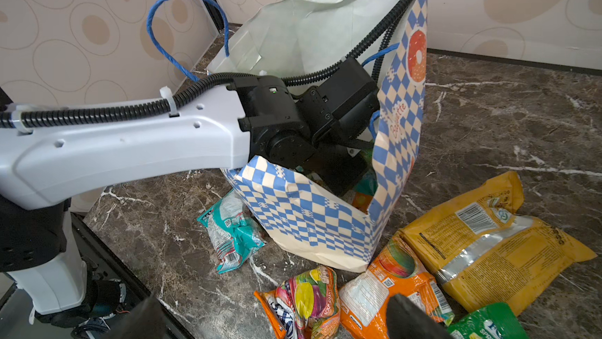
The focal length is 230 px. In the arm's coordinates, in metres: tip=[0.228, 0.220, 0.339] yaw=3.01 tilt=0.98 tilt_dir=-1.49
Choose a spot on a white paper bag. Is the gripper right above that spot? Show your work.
White paper bag: pixel (306, 214)
Where the gripper would land: (332, 309)
Error right in the image ~ -0.004 m
Error up in the image ~ 0.077 m
Image right, in the arm's axes = (cos(yaw), sin(yaw)) = (cos(3.01), sin(3.01)) = (-0.991, 0.131)
Image up, in the arm's axes = (-sin(yaw), cos(yaw)) = (-0.131, -0.991)
Move = error right * image right + error up * image up = -0.004 * (-0.991, 0.131) + 0.077 * (-0.131, -0.991) = (-0.006, -0.077) m
Target = tip + move = (0.228, 0.220) + (-0.006, -0.077) = (0.222, 0.143) m
Length of the move = sqrt((-0.006)**2 + (-0.077)**2) = 0.077 m
Lined up (within 0.02 m)? 0.077 >= 0.02, so no
